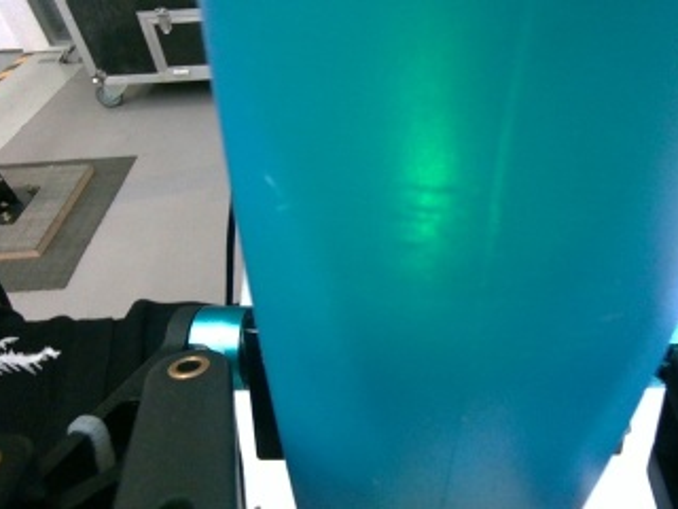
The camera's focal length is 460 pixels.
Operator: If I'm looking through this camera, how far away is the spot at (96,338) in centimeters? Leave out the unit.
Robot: 33.1
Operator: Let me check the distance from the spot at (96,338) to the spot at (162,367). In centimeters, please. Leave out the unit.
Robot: 29.6
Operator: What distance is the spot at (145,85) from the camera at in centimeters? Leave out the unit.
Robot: 206.9
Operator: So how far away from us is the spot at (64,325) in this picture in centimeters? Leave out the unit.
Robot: 34.4
